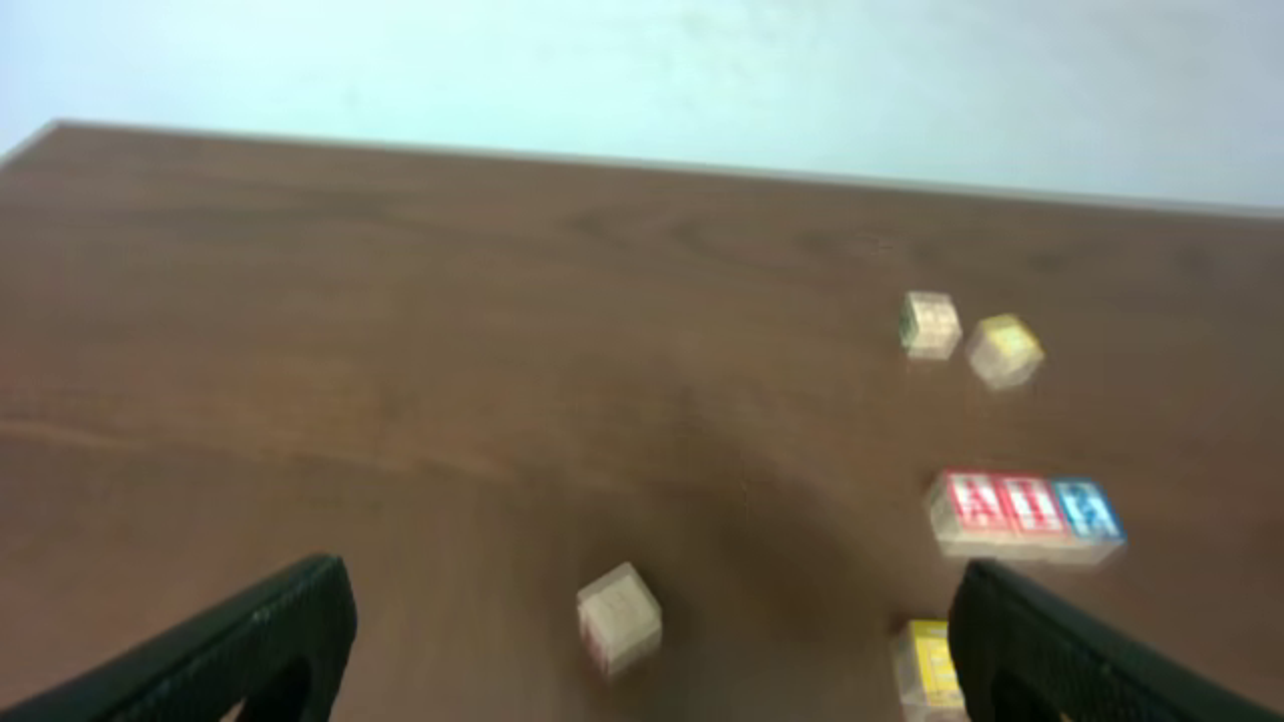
**Question:** open gripper how much for the block at pixel (622, 628) in mm? Reply in plain English.
**Answer:** The real width of the block at pixel (622, 628) is roughly 39 mm.

**Question:** How far away from the viewer does the block at pixel (622, 628) sit in mm? Reply in plain English.
**Answer:** The distance between the lens and the block at pixel (622, 628) is 307 mm.

